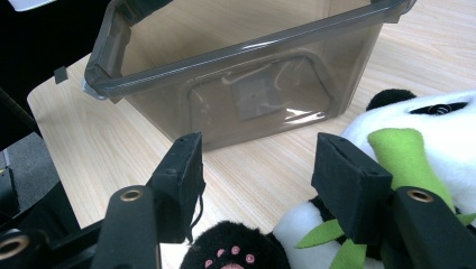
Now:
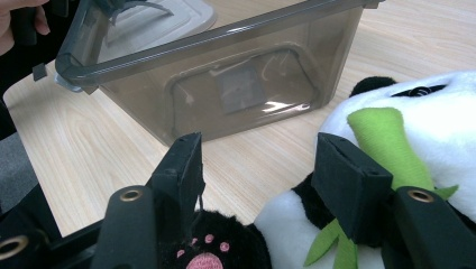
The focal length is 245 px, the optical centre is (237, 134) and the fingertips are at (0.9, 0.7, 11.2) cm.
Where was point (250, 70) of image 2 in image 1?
[266, 77]
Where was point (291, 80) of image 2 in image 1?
[306, 88]
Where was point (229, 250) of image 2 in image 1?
[254, 262]
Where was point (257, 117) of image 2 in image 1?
[273, 124]
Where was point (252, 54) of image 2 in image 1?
[266, 61]
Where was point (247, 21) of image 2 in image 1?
[268, 37]
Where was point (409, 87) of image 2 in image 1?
[428, 104]
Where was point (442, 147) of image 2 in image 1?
[463, 168]
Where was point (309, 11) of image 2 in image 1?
[328, 27]
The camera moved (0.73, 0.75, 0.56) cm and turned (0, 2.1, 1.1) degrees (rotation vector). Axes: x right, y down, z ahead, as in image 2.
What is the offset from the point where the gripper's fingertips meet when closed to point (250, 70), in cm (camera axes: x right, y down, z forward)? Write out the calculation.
Match in image 1: (266, 77)
Lens distortion: small
Without the rotation = (266, 77) rotated by (0, -2.1, -1.1) degrees = (256, 77)
Disparity in y = 77 − 70 = 7 px, too small to triangulate
Depth ≈ 19.2 cm
Right of the camera = (x − centre x) × depth / focal length = (250 − 237) × 19.2 / 245 = 1.0 cm
Down from the camera = (y − centre y) × depth / focal length = (70 − 134) × 19.2 / 245 = -5.0 cm
Offset = (right, down, depth) − fingertips = (1.0, -5.0, 19.2) − (0.9, 0.7, 11.2) = (0.1, -5.7, 8.0) cm
Is that point where the fingertips would close? no
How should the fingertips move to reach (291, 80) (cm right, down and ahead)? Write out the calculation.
Match in image 1: (306, 88)
Lens distortion: small
Without the rotation = (306, 88) rotated by (0, -2.1, -1.1) degrees = (296, 87)
Disparity in y = 87 − 80 = 7 px, too small to triangulate
Depth ≈ 21.1 cm
Right of the camera = (x − centre x) × depth / focal length = (291 − 237) × 21.1 / 245 = 4.7 cm
Down from the camera = (y − centre y) × depth / focal length = (80 − 134) × 21.1 / 245 = -4.7 cm
Offset = (right, down, depth) − fingertips = (4.7, -4.7, 21.1) − (0.9, 0.7, 11.2) = (3.8, -5.4, 9.9) cm
Is that point where the fingertips would close? no
